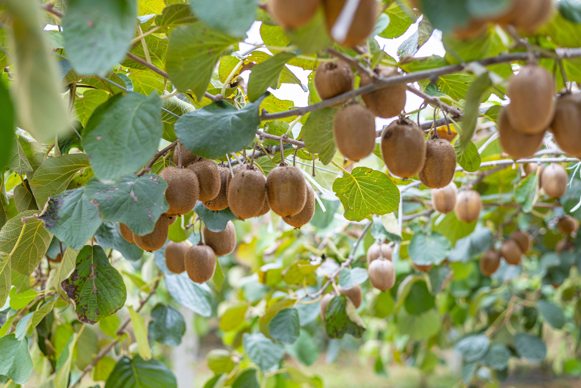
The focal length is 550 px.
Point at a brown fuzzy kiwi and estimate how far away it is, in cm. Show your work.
Location: (531, 100)
Endpoints: (528, 134), (534, 64)
Apparent size = sqrt((534 - 528)**2 + (134 - 64)**2) = 70 px
Actual size ~ 6.4 cm
Depth = focal length * actual size / apparent size = 550 * 6.4 / 70 = 50.3 cm
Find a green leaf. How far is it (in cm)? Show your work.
Location: (219, 128)
Endpoints: (179, 138), (260, 118)
Apparent size = sqrt((260 - 179)**2 + (138 - 118)**2) = 83 px
Actual size ~ 9.7 cm
Depth = focal length * actual size / apparent size = 550 * 9.7 / 83 = 64.3 cm
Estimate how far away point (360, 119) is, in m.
0.578
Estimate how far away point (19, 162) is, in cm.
80.8
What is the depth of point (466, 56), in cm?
55.9
